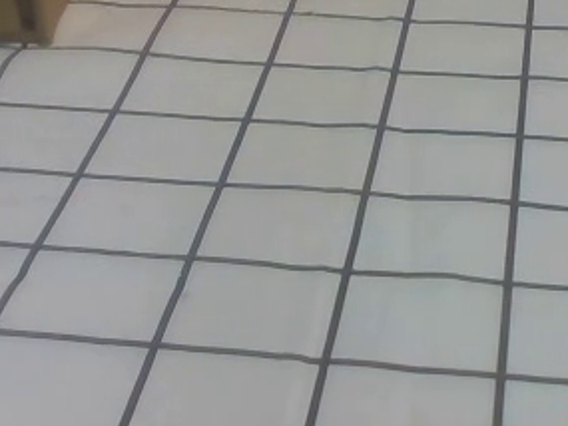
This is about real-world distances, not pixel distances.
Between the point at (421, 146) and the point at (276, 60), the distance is 8 centimetres.
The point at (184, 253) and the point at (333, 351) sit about 6 centimetres from each other.
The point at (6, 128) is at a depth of 43 centimetres.
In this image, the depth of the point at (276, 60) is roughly 46 centimetres.
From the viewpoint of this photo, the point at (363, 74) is 44 centimetres away.
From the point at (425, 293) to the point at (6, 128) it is 17 centimetres.
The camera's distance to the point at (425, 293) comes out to 34 centimetres.
